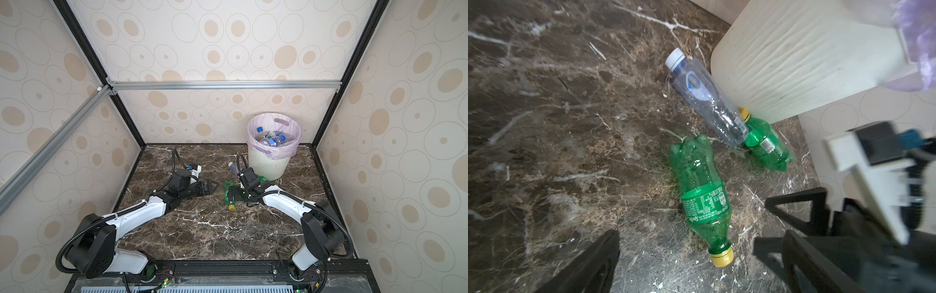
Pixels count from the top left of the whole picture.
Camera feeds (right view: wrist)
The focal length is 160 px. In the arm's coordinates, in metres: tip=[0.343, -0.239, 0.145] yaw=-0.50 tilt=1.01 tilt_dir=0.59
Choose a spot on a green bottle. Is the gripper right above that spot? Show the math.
Green bottle: at (701, 193)
Going straight down, the gripper lands at: (631, 229)
Error right in the image ≈ 0.061 m
Error up in the image ≈ 0.037 m
Image right, in the arm's axes = (cos(yaw), sin(yaw)) = (cos(-0.50), sin(-0.50)) = (0.878, -0.479)
Image up, in the arm's axes = (-sin(yaw), cos(yaw)) = (0.479, 0.878)
Move = error right × image right + error up × image up = 0.061 × (0.878, -0.479) + 0.037 × (0.479, 0.878) = (0.071, 0.003) m
Goal = tip + move = (0.343, -0.239) + (0.071, 0.003) = (0.414, -0.236) m
Length of the move = √(0.071² + 0.003²) = 0.071 m
Lined up (within 0.02 m)? 0.071 ≥ 0.02, so no
